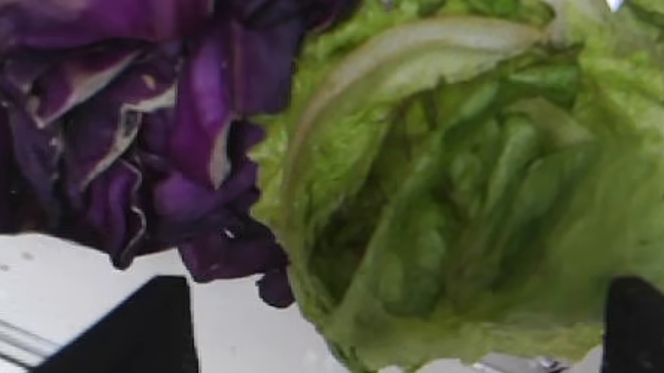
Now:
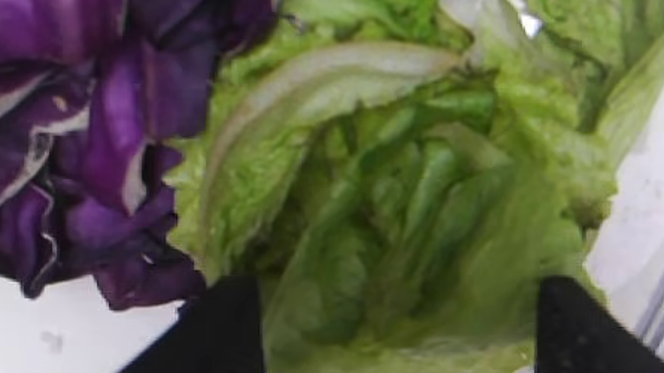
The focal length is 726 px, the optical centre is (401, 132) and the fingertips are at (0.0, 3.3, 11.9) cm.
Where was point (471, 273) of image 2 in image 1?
[561, 250]
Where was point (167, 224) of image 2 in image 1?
[249, 199]
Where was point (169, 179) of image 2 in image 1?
[253, 155]
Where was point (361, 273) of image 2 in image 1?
[440, 248]
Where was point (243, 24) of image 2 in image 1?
[329, 2]
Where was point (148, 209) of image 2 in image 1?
[231, 185]
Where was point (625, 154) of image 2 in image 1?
out of view
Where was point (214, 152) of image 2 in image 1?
[298, 128]
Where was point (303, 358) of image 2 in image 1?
[385, 329]
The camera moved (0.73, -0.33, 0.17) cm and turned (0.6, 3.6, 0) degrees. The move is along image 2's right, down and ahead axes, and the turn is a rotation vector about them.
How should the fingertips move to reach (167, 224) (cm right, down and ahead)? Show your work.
Match in image 1: (249, 199)
Lens distortion: small
Without the rotation = (249, 199) rotated by (-0.6, -3.6, 0) degrees = (201, 208)
Parallax in x = 201 - 167 = 34 px
Pixels from centre = 201 - 401 = -200 px
Depth = (focal length · move right - pixels from centre · move ahead) / parallax = (726 · 0.73 - (-200) · 0.17) / 34 = (529.98 - (-34)) / 34 = 563.98 / 34 = 16.6 cm
Right of the camera = (x - centre x) · depth / focal length = (167 - 401) · 16.6 / 726 = -5.4 cm
Down from the camera = (y - centre y) · depth / focal length = (224 - 132) · 16.6 / 726 = 2.1 cm
Offset = (right, down, depth) - fingertips = (-5.4, 2.1, 16.6) - (0.0, 3.3, 11.9) = (-5.4, -1.2, 4.7) cm
Between the fingers? no
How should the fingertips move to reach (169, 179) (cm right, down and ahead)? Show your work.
Match in image 1: (253, 155)
Lens distortion: small
Without the rotation = (253, 155) rotated by (-0.6, -3.6, 0) degrees = (205, 163)
Parallax in x = 205 - 169 = 36 px
Pixels from centre = 205 - 401 = -196 px
Depth = (focal length · move right - pixels from centre · move ahead) / parallax = (726 · 0.73 - (-196) · 0.17) / 36 = (529.98 - (-33.32)) / 36 = 563.3 / 36 = 15.6 cm
Right of the camera = (x - centre x) · depth / focal length = (169 - 401) · 15.6 / 726 = -5.0 cm
Down from the camera = (y - centre y) · depth / focal length = (179 - 132) · 15.6 / 726 = 1.0 cm
Offset = (right, down, depth) - fingertips = (-5.0, 1.0, 15.6) - (0.0, 3.3, 11.9) = (-5.0, -2.3, 3.7) cm
Between the fingers? no
